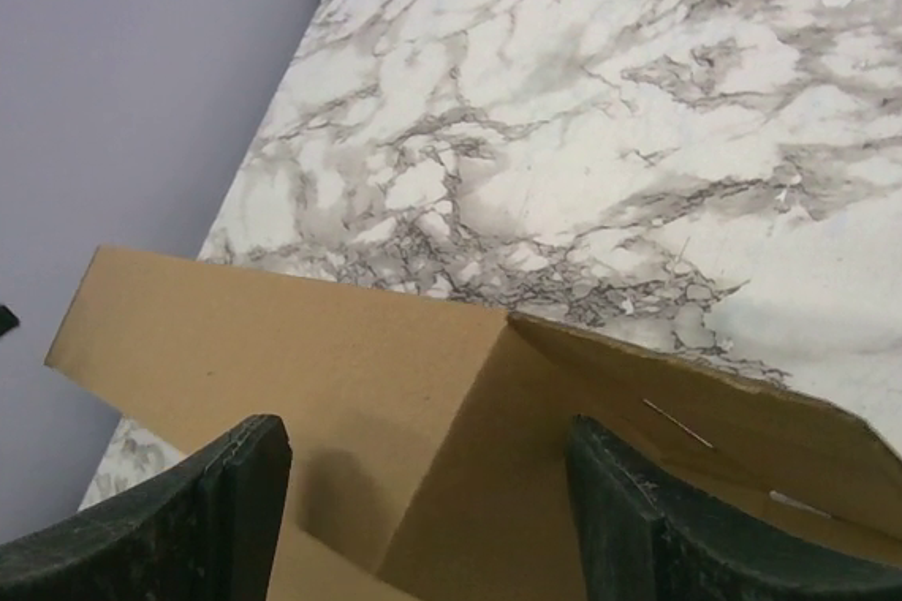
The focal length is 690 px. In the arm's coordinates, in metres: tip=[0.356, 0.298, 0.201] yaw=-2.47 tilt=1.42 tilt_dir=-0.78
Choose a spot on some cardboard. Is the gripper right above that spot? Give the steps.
Cardboard: pixel (428, 391)
Spot straight below the gripper: (424, 431)
Offset right in the image ≈ 0.007 m
Offset up in the image ≈ 0.006 m
Image right, in the arm's axes = (cos(yaw), sin(yaw)) = (cos(-2.47), sin(-2.47)) = (-0.783, -0.622)
Image up, in the arm's axes = (-sin(yaw), cos(yaw)) = (0.622, -0.783)
Move = offset right × image right + offset up × image up = 0.007 × (-0.783, -0.622) + 0.006 × (0.622, -0.783) = (-0.002, -0.009) m
Goal = tip + move = (0.356, 0.298) + (-0.002, -0.009) = (0.354, 0.289) m
Distance to move = √((-0.002)² + (-0.009)²) = 0.009 m
Lined up (within 0.02 m)? 0.009 < 0.02, so yes
